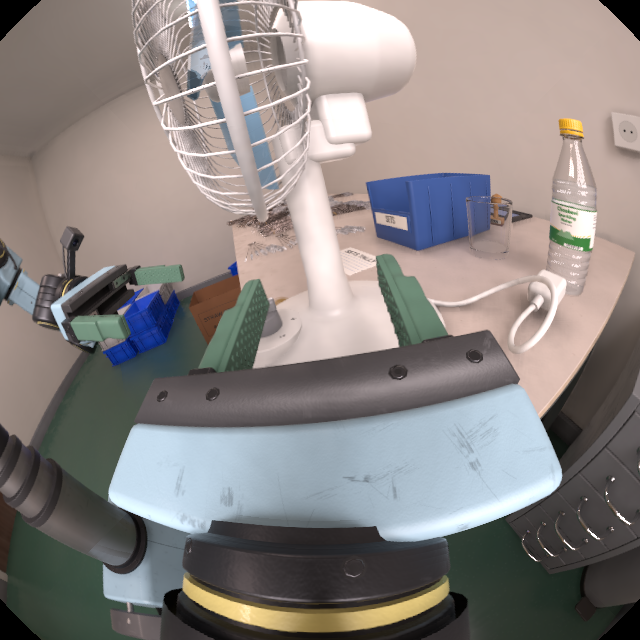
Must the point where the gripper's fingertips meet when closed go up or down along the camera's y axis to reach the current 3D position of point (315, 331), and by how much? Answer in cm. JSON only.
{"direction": "down", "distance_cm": 3.3}

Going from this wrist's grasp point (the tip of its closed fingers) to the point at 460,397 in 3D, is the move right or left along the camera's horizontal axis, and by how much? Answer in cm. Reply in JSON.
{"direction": "right", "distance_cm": 3.1}

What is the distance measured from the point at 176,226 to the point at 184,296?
0.846 meters

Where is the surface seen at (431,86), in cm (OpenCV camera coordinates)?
(41.6, -87.0, 60.3)

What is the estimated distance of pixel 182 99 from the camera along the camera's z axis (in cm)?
14.6

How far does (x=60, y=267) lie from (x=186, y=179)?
1957 millimetres

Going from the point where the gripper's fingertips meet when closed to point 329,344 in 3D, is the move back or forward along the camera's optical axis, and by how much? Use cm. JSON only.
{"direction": "forward", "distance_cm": 5.2}

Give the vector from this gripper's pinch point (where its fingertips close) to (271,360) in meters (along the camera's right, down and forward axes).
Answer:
(-0.041, 0.058, 0.060)

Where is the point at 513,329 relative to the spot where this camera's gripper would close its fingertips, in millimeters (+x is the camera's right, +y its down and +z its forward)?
(169, 32, 28)

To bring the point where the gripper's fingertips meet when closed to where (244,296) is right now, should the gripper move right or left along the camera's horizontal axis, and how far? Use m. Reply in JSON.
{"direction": "left", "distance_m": 0.041}

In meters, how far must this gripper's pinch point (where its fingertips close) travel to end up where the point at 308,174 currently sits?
0.084

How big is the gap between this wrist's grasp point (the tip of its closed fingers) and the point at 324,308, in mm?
70

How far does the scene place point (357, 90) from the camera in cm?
13.3

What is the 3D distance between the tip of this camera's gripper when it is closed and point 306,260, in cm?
6.0

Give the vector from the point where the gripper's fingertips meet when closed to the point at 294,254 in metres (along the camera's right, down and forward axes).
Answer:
(-0.056, -0.122, 0.402)

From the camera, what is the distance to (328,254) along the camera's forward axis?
0.198 meters

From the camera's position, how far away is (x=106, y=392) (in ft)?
4.848

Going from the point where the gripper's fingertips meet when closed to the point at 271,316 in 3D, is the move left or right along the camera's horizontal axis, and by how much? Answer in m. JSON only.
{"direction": "left", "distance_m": 0.042}

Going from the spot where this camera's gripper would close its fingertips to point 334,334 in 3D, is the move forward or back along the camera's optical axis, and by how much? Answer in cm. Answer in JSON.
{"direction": "forward", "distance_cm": 5.7}

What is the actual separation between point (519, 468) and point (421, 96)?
116.8 cm
